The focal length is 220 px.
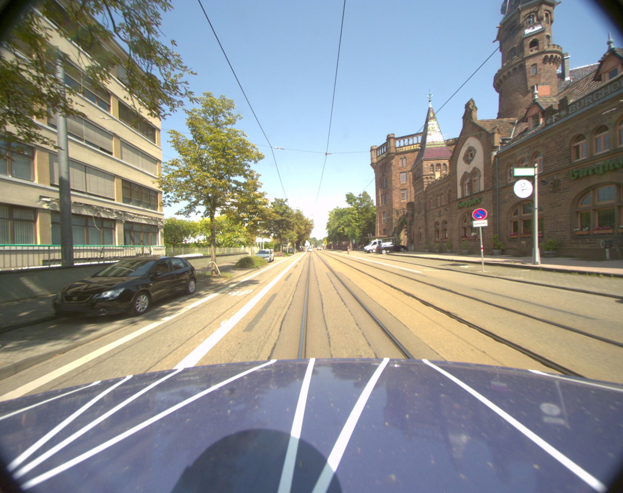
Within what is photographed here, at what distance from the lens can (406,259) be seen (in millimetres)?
22652

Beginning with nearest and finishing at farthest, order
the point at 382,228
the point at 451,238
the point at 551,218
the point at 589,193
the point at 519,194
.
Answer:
the point at 519,194 < the point at 589,193 < the point at 551,218 < the point at 451,238 < the point at 382,228

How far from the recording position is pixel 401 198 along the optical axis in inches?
1714

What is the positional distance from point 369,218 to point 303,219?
24.2 meters

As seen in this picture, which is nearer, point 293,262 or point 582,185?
point 582,185

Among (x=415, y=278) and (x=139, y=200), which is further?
(x=139, y=200)

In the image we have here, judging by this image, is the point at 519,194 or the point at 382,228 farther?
the point at 382,228

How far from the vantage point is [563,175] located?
41.8ft

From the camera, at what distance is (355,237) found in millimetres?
66036

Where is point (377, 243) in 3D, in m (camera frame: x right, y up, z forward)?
(11.71, 0.93, 39.74)

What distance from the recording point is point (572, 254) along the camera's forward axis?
12.3 meters

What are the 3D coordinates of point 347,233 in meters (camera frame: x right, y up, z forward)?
(11.42, 5.07, 72.47)

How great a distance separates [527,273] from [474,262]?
4249 millimetres

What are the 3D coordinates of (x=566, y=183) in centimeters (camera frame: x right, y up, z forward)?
(1467, 379, 1266)

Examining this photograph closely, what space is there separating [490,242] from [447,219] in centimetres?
659

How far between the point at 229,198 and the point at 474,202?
65.2ft

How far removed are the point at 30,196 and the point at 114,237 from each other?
22.2 ft

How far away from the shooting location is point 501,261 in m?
14.6

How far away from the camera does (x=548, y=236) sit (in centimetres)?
1364

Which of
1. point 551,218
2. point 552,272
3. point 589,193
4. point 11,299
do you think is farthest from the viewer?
point 551,218

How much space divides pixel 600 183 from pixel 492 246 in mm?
7059

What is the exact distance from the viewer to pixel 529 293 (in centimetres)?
740

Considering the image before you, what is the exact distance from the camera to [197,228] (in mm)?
41279
